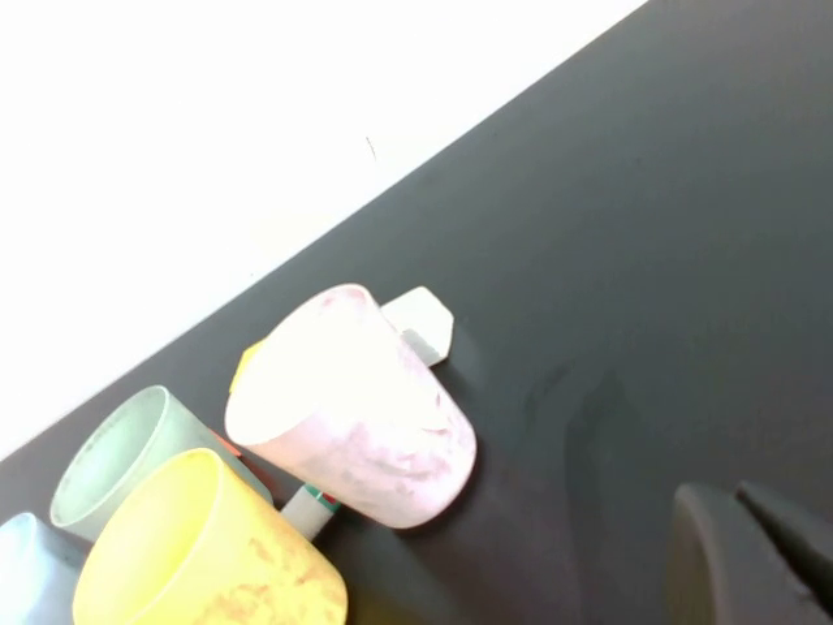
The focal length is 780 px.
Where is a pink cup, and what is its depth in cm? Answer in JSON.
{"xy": [358, 410], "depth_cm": 24.3}
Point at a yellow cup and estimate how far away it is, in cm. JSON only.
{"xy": [208, 552], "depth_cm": 22.7}
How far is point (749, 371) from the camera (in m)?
0.239
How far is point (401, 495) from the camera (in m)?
0.267
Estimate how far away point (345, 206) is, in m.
0.517
